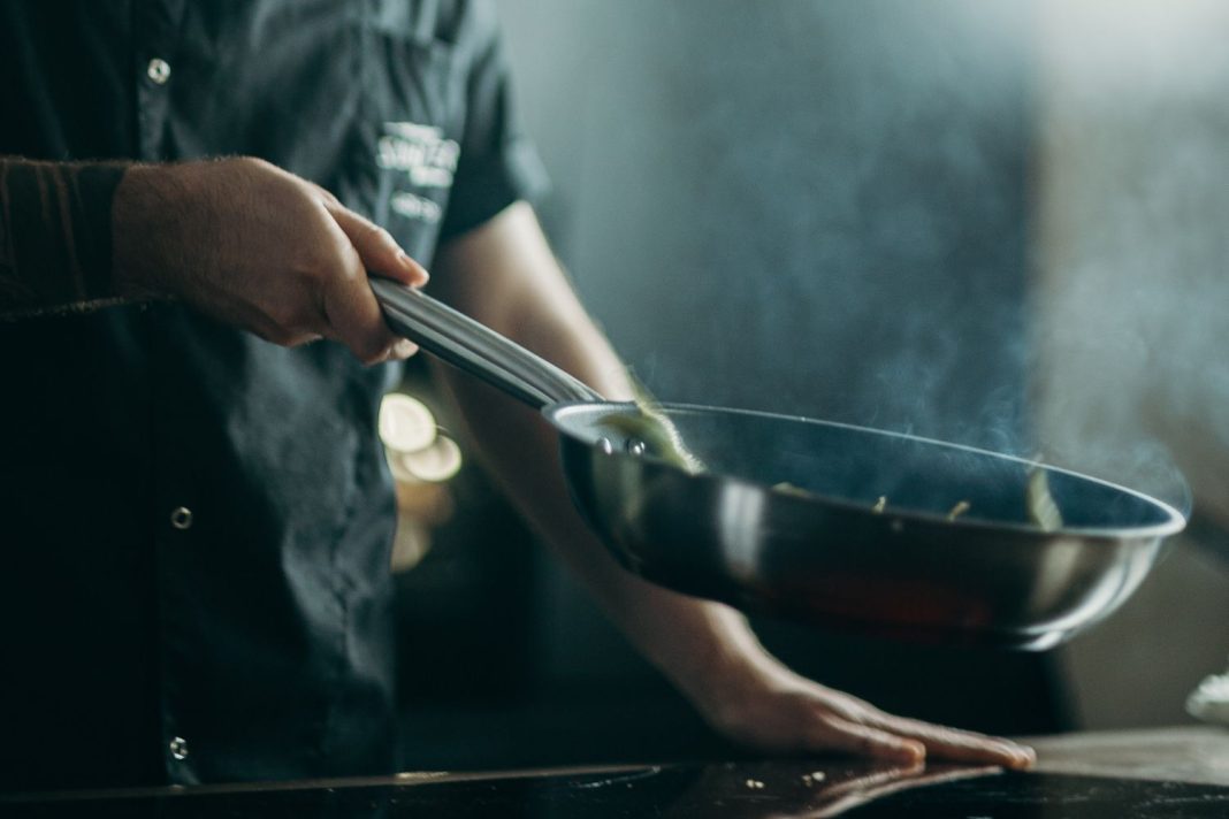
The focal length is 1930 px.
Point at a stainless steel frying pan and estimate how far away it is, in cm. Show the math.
Pixel: (827, 507)
Edges: (391, 323), (1128, 594)
Size in the image = sqrt((1128 - 391)^2 + (594 - 323)^2) = 785 px
True size: about 32.1 cm
Distance = focal length * true size / size in the image = 1930 * 32.1 / 785 = 78.9 cm
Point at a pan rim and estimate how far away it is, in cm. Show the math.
Pixel: (897, 514)
Edges: (542, 412), (1181, 529)
Size in the image = sqrt((1181 - 542)^2 + (529 - 412)^2) = 650 px
True size: about 26.2 cm
Distance = focal length * true size / size in the image = 1930 * 26.2 / 650 = 77.8 cm
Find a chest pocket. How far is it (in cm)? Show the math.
Pixel: (407, 135)
Edges: (407, 35), (412, 255)
Size in the image = sqrt((412 - 407)^2 + (255 - 35)^2) = 220 px
True size: about 13.6 cm
Distance = focal length * true size / size in the image = 1930 * 13.6 / 220 = 119.3 cm
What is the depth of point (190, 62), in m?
1.073
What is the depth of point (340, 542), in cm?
113.8
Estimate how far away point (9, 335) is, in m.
1.030
